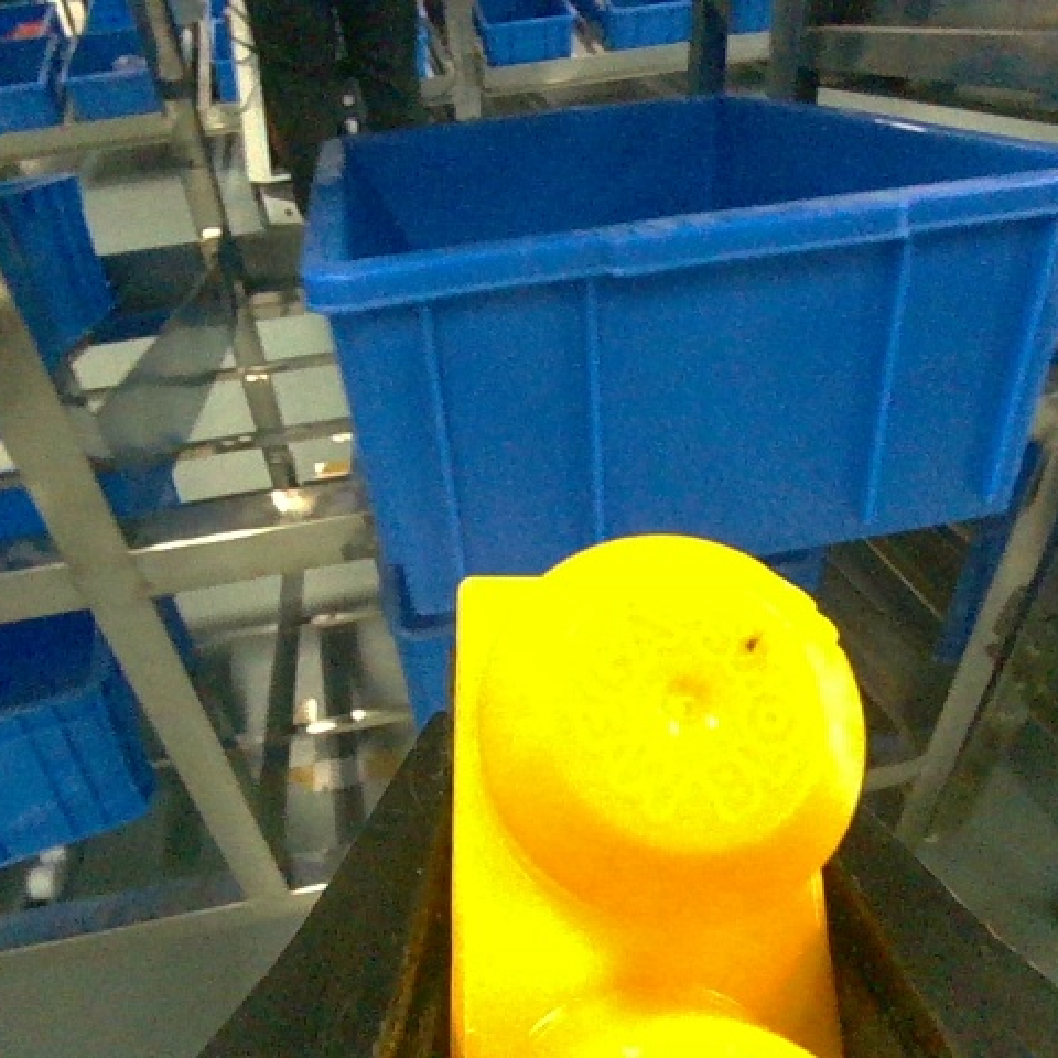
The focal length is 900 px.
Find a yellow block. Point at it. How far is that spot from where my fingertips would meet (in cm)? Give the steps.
Where the fingertips would meet: at (594, 748), depth ≈ 10.0 cm
Yellow block: at (655, 792), depth ≈ 6.4 cm
Ahead = object depth - fingertip depth = 6.4 - 10.0 = -3.6 cm
Right of the fingertips ≈ 0.1 cm
Down from the fingertips ≈ -0.5 cm
Straight-line distance = √(ahead² + right² + down²) = √((-3.6)² + 0.1² + (-0.5)²) = 3.6 cm
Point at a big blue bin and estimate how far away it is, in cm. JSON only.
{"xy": [721, 331], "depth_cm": 36.9}
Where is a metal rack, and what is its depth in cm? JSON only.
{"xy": [34, 463], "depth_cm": 48.3}
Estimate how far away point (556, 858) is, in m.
0.066
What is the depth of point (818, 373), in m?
0.389
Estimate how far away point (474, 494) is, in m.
0.396
